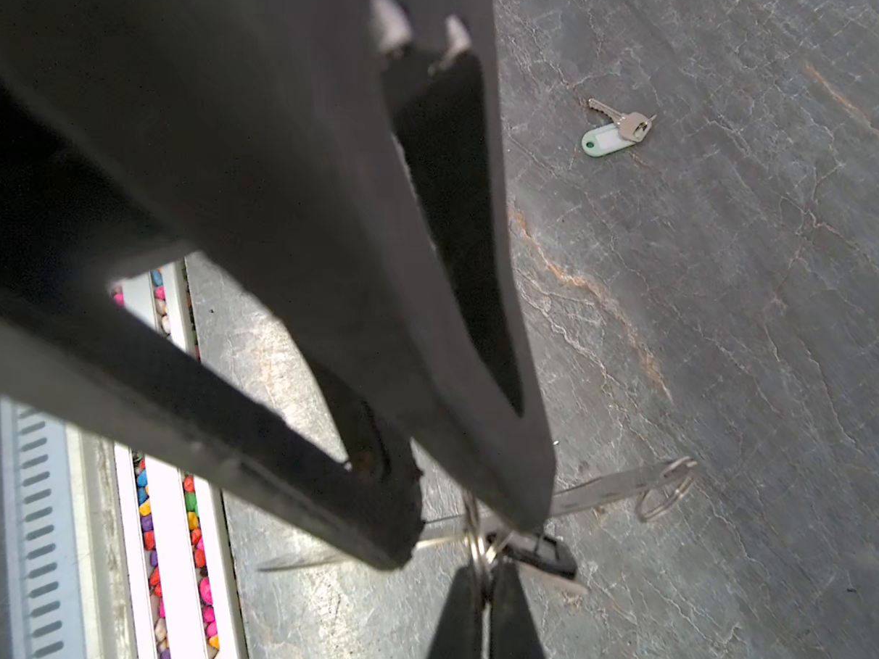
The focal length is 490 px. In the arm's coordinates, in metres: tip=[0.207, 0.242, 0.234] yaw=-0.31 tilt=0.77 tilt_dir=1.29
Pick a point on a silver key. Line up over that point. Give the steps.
Silver key: at (635, 122)
Going straight down, the gripper lands at: (475, 594)
Offset right in the image ≈ 0.119 m
Offset up in the image ≈ 0.267 m
Image right, in the arm's axes = (cos(yaw), sin(yaw)) = (cos(-0.31), sin(-0.31)) = (0.952, -0.305)
Image up, in the arm's axes = (-sin(yaw), cos(yaw)) = (0.305, 0.952)
Move = offset right × image right + offset up × image up = 0.119 × (0.952, -0.305) + 0.267 × (0.305, 0.952) = (0.195, 0.218) m
New position = tip + move = (0.207, 0.242) + (0.195, 0.218) = (0.402, 0.460) m
Length of the move = √(0.195² + 0.218²) = 0.292 m
Lined up to begin with (within 0.02 m)? 0.292 ≥ 0.02, so no
